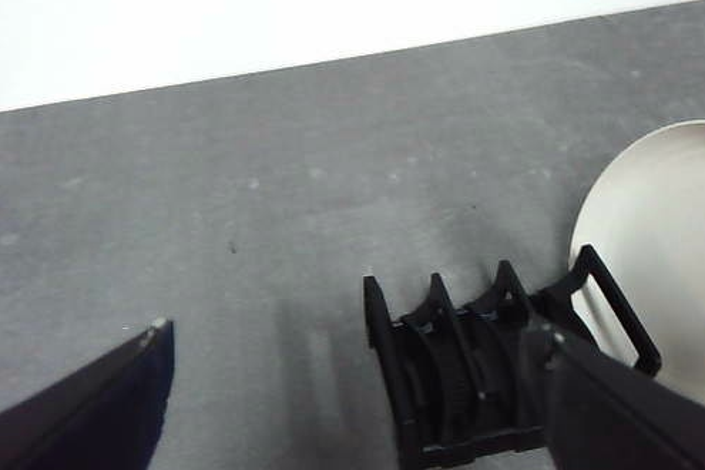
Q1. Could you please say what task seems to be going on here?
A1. The open gripper seems to be near a black slotted rack, perhaps to handle it, though the exact task isn't clear.

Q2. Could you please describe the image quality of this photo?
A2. Slightly soft and grainy

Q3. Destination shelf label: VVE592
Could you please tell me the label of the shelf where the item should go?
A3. The item should go to the shelf labelled VVE592.

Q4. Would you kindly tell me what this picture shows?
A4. A black slotted rack with a handle-like loop sits on a grey surface beside a pale round dish, with two dark gripper jaws at the lower edge.

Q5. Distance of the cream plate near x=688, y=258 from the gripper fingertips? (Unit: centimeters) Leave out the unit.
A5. 41.4

